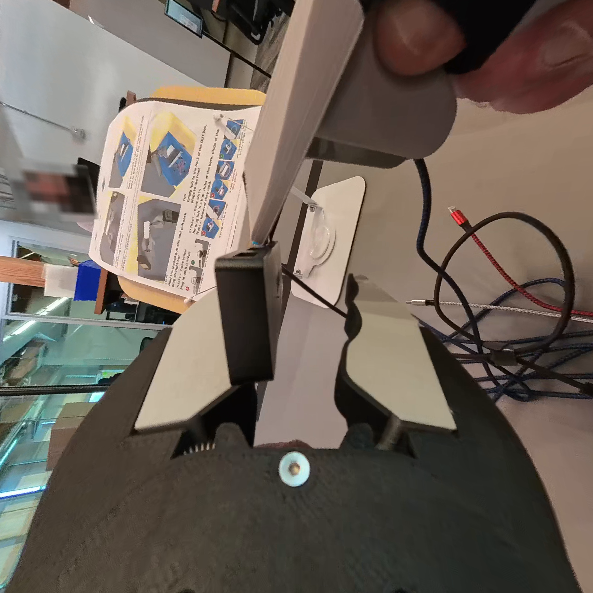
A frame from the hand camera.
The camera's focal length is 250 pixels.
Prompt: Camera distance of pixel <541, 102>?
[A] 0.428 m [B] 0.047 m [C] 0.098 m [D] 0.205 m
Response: [C] 0.098 m

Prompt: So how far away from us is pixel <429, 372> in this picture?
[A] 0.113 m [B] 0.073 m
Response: [B] 0.073 m

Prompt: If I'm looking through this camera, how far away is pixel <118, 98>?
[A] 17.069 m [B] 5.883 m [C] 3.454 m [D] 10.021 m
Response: [C] 3.454 m

